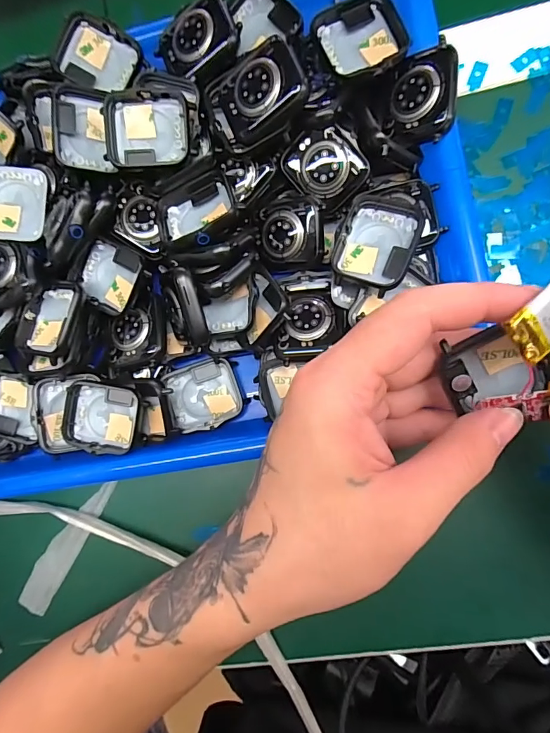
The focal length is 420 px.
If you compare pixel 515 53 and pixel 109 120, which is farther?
pixel 515 53

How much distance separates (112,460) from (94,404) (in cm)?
3.5

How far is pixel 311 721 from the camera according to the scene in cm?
23.6

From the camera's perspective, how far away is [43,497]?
0.261 m

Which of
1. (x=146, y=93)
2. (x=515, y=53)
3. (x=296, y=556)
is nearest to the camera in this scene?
(x=296, y=556)

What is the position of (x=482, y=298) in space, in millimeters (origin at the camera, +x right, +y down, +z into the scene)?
(67, -22, 137)

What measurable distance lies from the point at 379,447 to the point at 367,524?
0.026m

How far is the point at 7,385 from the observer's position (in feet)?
0.822

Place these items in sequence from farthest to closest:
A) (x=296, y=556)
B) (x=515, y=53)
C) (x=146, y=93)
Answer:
(x=515, y=53), (x=146, y=93), (x=296, y=556)

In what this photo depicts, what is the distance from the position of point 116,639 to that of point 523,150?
0.314m

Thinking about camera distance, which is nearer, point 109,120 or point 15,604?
point 109,120

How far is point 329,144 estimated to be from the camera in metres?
0.219

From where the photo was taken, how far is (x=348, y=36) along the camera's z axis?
220mm

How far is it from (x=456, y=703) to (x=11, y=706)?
0.828 ft

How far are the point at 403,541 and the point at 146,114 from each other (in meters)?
0.234

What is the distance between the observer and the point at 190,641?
152mm

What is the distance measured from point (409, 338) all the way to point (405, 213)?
0.100 metres

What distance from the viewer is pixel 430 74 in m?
0.207

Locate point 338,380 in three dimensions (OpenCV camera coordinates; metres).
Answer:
(0.021, 0.005, 0.136)

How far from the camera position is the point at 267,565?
138mm

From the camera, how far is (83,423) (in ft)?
0.782

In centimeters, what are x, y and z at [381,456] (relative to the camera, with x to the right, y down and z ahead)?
(3.7, 3.1, 14.5)

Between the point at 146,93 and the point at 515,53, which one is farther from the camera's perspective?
the point at 515,53
